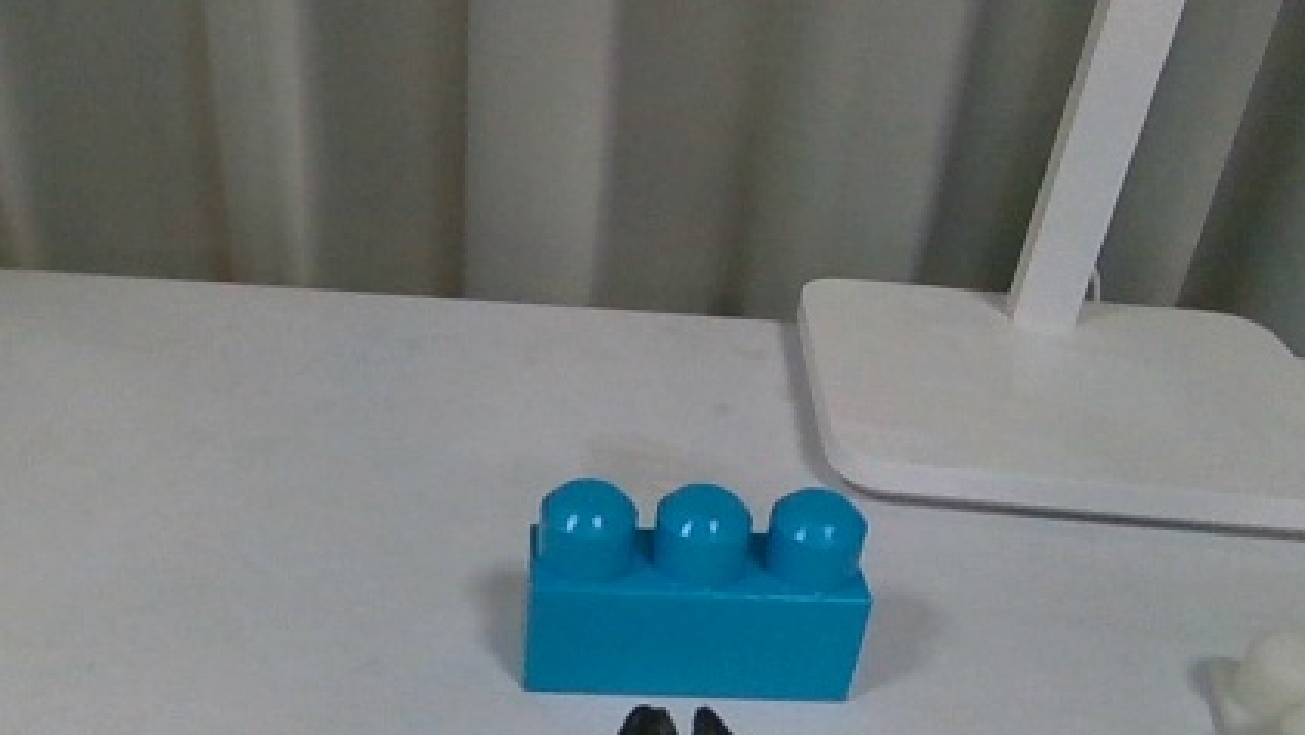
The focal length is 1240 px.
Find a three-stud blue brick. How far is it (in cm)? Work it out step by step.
Location: (698, 606)
Opposite edges: (531, 583), (868, 596)
Apparent size = √((868 - 531)² + (596 - 583)²) = 337 px
True size ≈ 9.4 cm
Depth = focal length × true size / apparent size = 1240 × 9.4 / 337 = 34.6 cm
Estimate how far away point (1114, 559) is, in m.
0.441
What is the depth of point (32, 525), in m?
0.420
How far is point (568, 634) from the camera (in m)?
0.349
